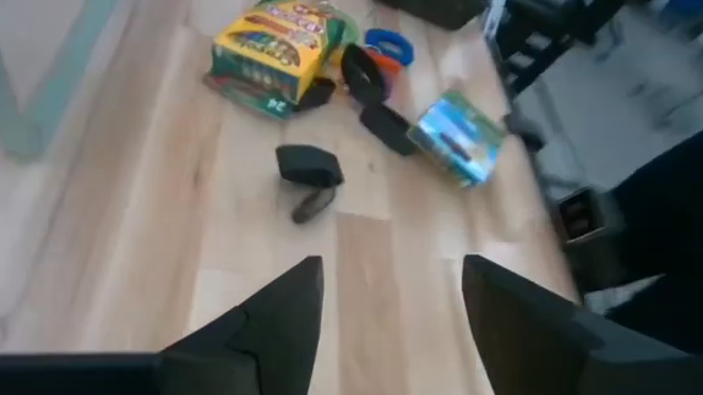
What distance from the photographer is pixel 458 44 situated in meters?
0.507

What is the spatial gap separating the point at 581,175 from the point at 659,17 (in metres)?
2.355

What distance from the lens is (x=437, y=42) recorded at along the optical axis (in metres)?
0.486

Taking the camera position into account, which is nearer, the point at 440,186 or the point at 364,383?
the point at 364,383

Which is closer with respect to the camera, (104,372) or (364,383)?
(104,372)

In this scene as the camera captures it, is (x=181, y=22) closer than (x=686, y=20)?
Yes

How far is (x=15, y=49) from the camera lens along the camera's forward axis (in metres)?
0.254

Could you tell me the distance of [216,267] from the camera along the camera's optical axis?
23.6 centimetres

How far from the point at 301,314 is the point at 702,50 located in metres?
4.169

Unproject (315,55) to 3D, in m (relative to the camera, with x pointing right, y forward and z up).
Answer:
(-0.028, 0.310, 0.110)

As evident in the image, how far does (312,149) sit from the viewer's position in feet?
0.879

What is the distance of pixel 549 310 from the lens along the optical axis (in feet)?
0.233

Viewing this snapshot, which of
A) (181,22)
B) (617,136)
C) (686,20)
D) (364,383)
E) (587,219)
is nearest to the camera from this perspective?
(364,383)

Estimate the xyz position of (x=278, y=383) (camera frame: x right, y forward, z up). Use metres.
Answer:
(-0.012, 0.066, -0.031)

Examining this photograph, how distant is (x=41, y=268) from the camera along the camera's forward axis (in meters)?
0.199

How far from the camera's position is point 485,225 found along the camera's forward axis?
35.3 centimetres

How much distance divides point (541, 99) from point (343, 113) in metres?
2.490

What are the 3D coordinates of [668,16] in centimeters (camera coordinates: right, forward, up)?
(275.3, 335.9, 157.7)

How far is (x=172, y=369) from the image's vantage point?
35 mm

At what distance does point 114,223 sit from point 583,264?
37.8cm

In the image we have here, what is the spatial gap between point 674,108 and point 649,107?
0.529ft

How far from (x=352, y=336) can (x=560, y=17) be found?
2.224 feet

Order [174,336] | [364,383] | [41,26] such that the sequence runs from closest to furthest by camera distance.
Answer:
[174,336] → [364,383] → [41,26]
